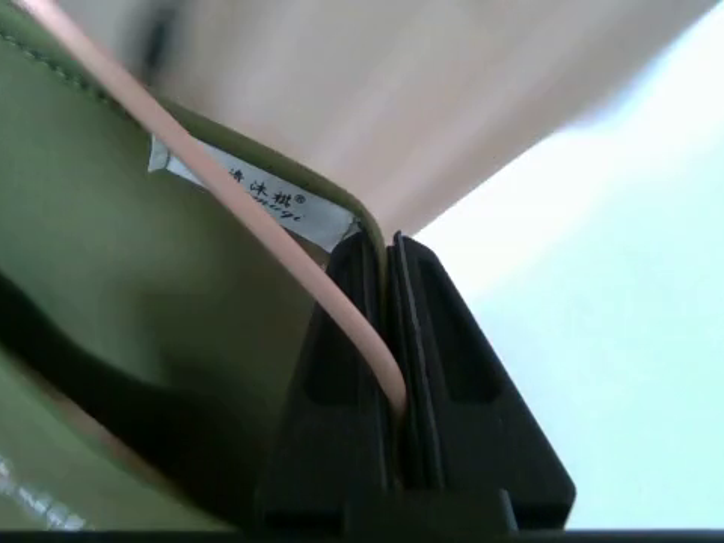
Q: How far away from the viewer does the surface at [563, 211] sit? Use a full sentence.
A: The z-distance from the camera to the surface at [563, 211] is 919 millimeters.
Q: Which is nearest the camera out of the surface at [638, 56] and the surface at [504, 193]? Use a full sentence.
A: In this photo, of the surface at [638, 56] and the surface at [504, 193], the one closer to the camera is the surface at [638, 56].
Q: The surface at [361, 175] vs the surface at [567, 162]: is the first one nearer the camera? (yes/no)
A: no
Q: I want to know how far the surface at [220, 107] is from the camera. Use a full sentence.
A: Looking through the camera, the surface at [220, 107] is about 828 millimeters away.
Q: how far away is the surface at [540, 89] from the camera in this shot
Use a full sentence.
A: From the viewpoint of this photo, the surface at [540, 89] is 851 millimeters away.
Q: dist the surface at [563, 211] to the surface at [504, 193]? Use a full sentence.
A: As the crow flies, the surface at [563, 211] to the surface at [504, 193] is 130 millimeters.
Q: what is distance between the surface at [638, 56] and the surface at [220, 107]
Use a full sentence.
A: As the crow flies, the surface at [638, 56] to the surface at [220, 107] is 684 millimeters.
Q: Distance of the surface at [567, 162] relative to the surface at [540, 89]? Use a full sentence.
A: The segment joining the surface at [540, 89] and the surface at [567, 162] has a length of 144 millimeters.
